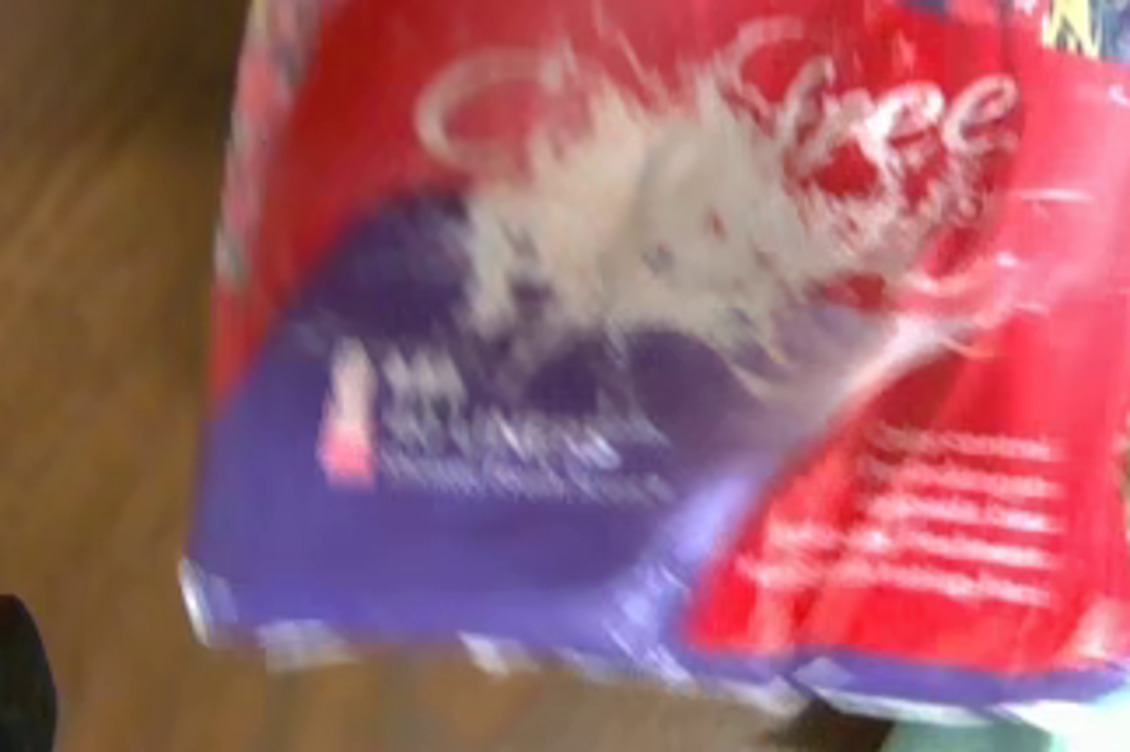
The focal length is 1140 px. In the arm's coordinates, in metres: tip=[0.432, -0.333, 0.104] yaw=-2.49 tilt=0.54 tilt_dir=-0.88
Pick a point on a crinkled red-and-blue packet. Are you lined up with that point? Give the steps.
Crinkled red-and-blue packet: at (708, 141)
Going straight down, the gripper lands at: (599, 576)
Offset right in the picture: about 0.013 m
Offset up in the picture: about 0.055 m
Picture right, in the arm's axes = (cos(yaw), sin(yaw)) = (cos(-2.49), sin(-2.49)) = (-0.795, -0.606)
Picture up, in the arm's axes = (-sin(yaw), cos(yaw)) = (0.606, -0.795)
Move = offset right * picture right + offset up * picture up = 0.013 * (-0.795, -0.606) + 0.055 * (0.606, -0.795) = (0.023, -0.052) m
Goal = tip + move = (0.432, -0.333) + (0.023, -0.052) = (0.455, -0.385) m
Length of the move = sqrt(0.023^2 + (-0.052)^2) = 0.057 m
Lined up (within 0.02 m)? 0.057 >= 0.02, so no
